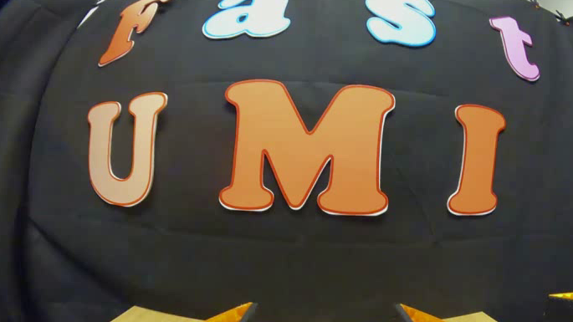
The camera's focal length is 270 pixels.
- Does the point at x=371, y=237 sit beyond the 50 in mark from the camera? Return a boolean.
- false
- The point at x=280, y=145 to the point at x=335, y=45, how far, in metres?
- about 0.292 m
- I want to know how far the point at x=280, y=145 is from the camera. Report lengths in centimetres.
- about 57.8 cm
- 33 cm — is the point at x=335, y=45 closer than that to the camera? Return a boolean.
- false
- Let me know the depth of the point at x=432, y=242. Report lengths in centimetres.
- about 56.8 cm
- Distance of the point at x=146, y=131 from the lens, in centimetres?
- about 61.0 cm
